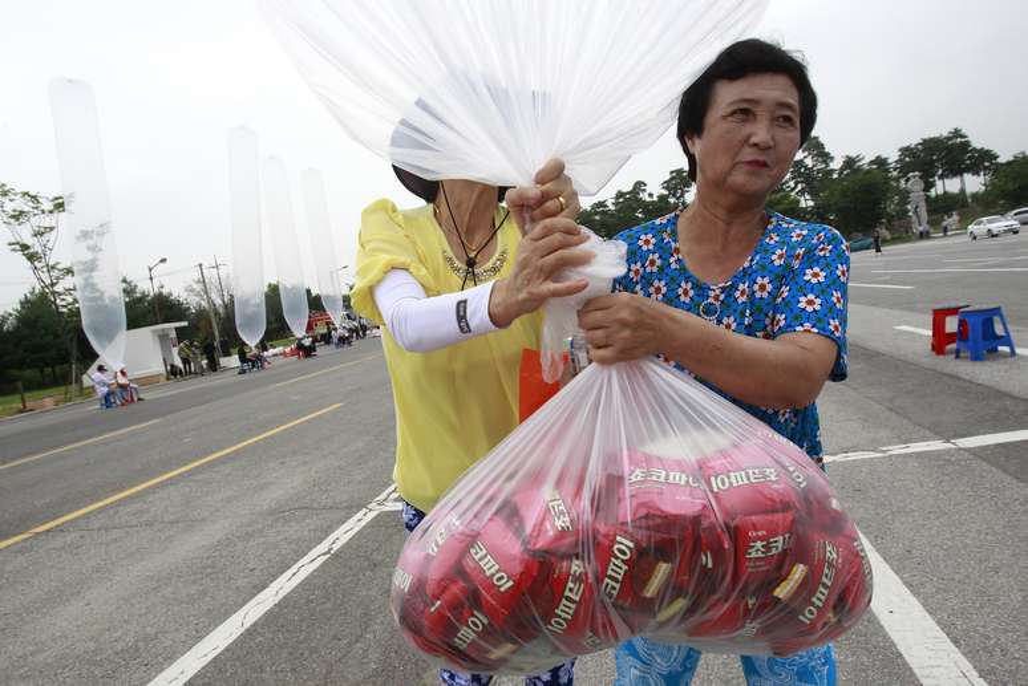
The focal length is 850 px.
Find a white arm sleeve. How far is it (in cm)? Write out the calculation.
Pixel: (430, 313)
Edge pixels: (375, 303), (496, 327)
Span in the image = sqrt((496 - 375)^2 + (327 - 303)^2) = 123 px
True span ≈ 17.4 cm
Distance from the camera = focal length * true span / span in the image = 850 * 17.4 / 123 = 120.2 cm
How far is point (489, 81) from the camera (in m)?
1.21
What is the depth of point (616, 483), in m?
1.11
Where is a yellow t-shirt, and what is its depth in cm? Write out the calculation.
Pixel: (449, 376)
Edge pixels: (420, 208), (452, 484)
Span in the image = sqrt((452 - 420)^2 + (484 - 208)^2) = 278 px
True span ≈ 47.5 cm
Distance from the camera = focal length * true span / span in the image = 850 * 47.5 / 278 = 145.2 cm
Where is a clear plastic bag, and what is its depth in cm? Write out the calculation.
Pixel: (631, 530)
Edge pixels: (404, 549), (842, 514)
Span in the image = sqrt((842 - 404)^2 + (549 - 514)^2) = 439 px
True span ≈ 57.6 cm
Distance from the camera = focal length * true span / span in the image = 850 * 57.6 / 439 = 111.5 cm
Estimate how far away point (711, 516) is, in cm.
106.3
